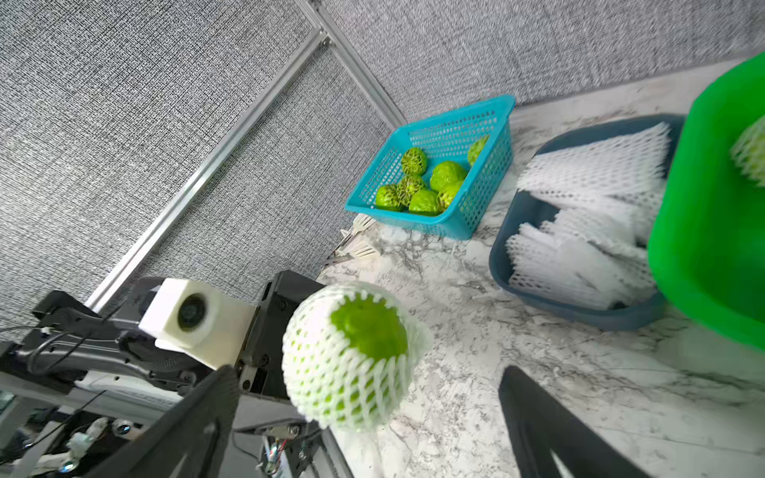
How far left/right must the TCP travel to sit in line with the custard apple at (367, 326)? Approximately 3 millimetres to the left.
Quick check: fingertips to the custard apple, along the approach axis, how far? Something like 37 millimetres.
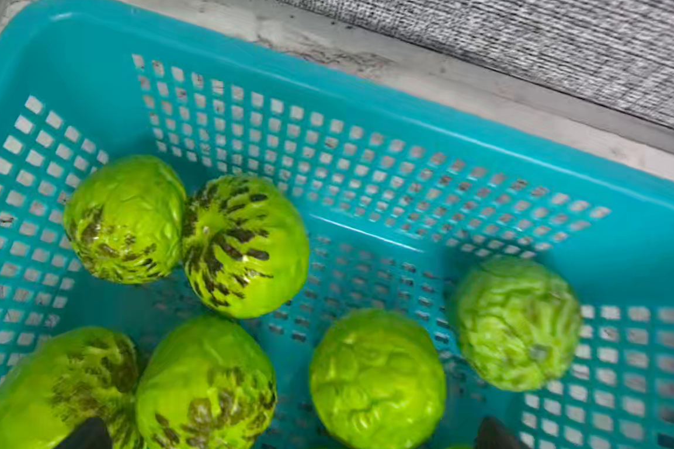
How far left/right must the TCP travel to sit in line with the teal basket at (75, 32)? Approximately 100 millimetres to the left.
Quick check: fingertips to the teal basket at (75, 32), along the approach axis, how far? Something like 141 millimetres.
